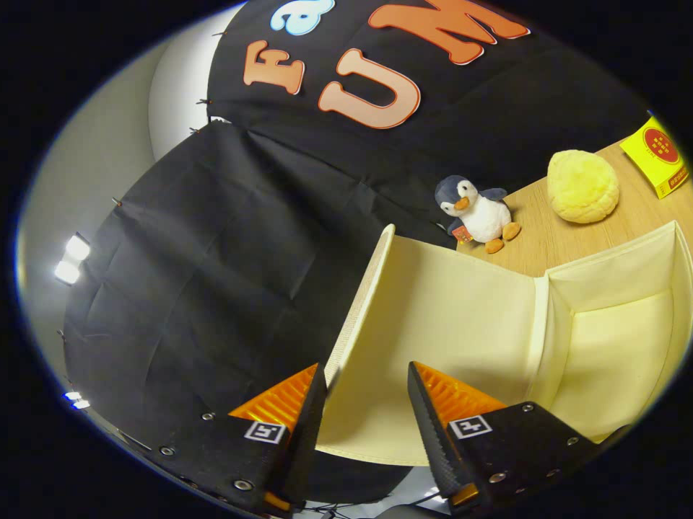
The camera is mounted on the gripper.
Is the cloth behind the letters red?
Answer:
No, the cloth behind the letters is black.
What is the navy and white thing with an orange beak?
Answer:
It is a plush penguin.
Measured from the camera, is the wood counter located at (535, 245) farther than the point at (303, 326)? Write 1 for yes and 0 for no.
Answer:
0
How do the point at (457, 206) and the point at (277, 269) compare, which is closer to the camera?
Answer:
point at (457, 206)
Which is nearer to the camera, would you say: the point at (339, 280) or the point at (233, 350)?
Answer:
point at (233, 350)
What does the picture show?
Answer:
A two-fingered gripper points toward an open cream fabric box on a wooden surface, with a penguin plush, a fluffy yellow object and a yellow package nearby, against black cloth with large letters on it.
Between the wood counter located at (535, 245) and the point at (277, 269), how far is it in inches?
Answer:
29.6
